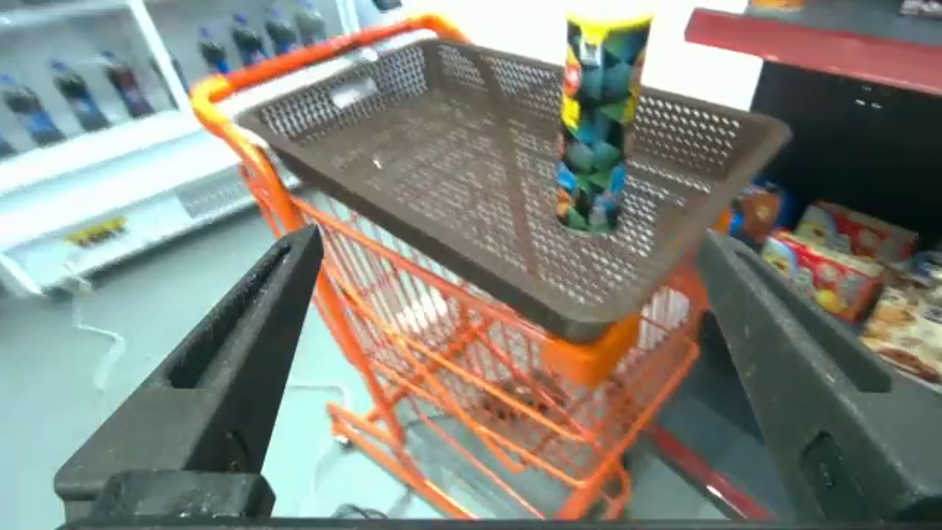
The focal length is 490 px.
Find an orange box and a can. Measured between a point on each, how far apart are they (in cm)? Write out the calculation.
Orange box: at (835, 277), depth ≈ 70.2 cm
Can: at (607, 41), depth ≈ 37.7 cm
Gap across the image ≈ 46.4 cm
Depth gap = 70.2 - 37.7 = 32.5 cm
Distance = √(gap across the image² + depth gap²) = √(46.4² + 32.5²) = 56.6 cm
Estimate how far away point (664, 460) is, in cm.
103.0
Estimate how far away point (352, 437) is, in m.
1.15
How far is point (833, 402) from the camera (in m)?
0.08
